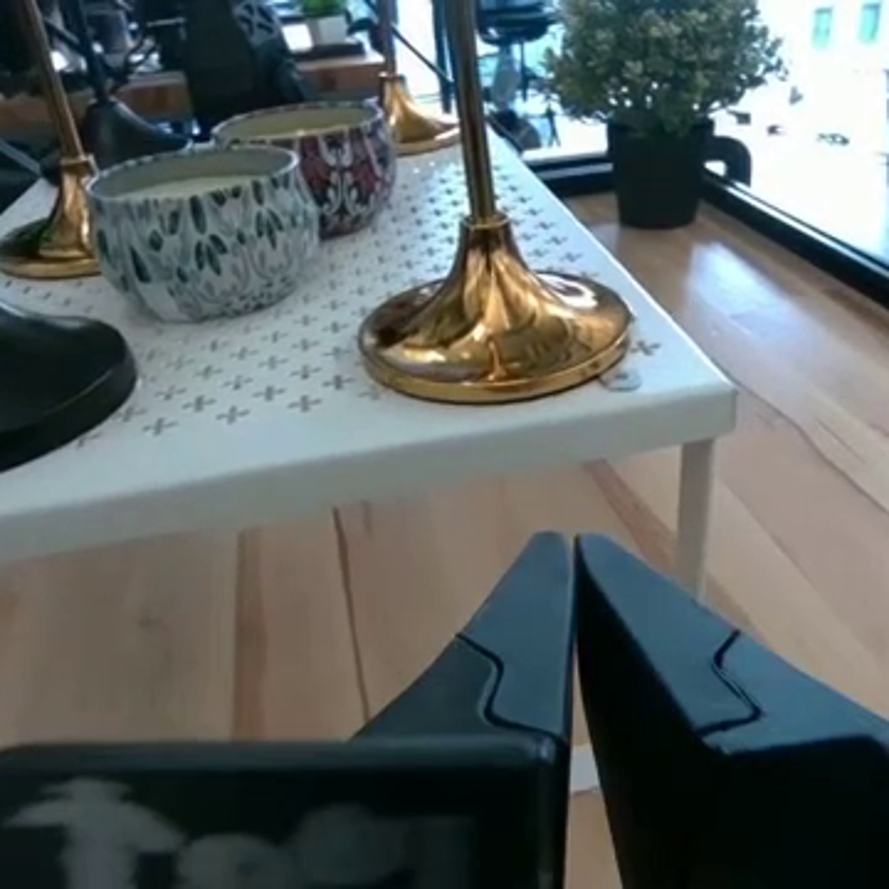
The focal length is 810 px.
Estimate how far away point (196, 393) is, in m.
0.184
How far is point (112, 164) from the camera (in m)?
0.353
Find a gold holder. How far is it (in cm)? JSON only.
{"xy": [45, 250], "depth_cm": 25.7}
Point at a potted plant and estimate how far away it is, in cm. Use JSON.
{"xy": [658, 60], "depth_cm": 55.6}
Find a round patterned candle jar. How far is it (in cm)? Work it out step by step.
Location: (203, 213)
Endpoints: (96, 249), (316, 218)
Span in the image = sqrt((316 - 96)^2 + (249 - 218)^2) = 222 px
Physical span: about 5.6 cm
Depth = focal length * physical span / span in the image = 810 * 5.6 / 222 = 20.4 cm
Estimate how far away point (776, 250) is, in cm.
61.5
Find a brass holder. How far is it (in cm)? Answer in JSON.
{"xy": [505, 332], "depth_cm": 17.6}
